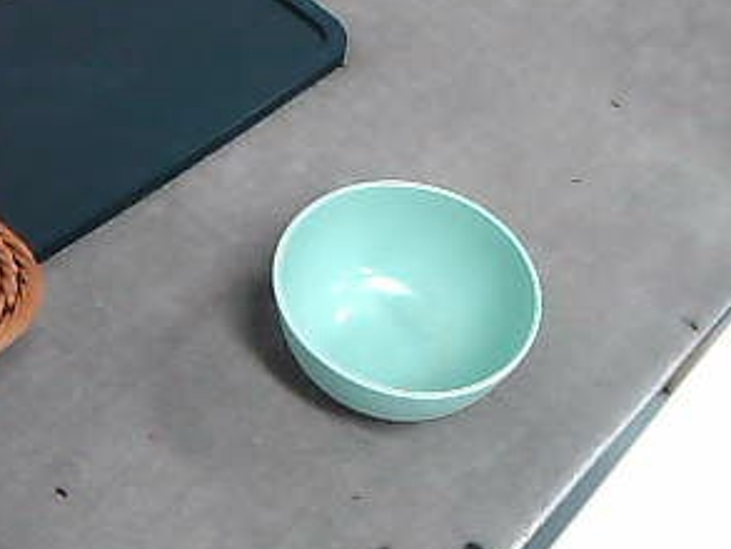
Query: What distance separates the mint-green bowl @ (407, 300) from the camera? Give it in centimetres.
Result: 55.9 cm.
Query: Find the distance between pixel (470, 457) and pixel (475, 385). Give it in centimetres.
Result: 4.9 cm.
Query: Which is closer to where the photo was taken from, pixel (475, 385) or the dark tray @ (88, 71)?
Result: Pixel (475, 385).
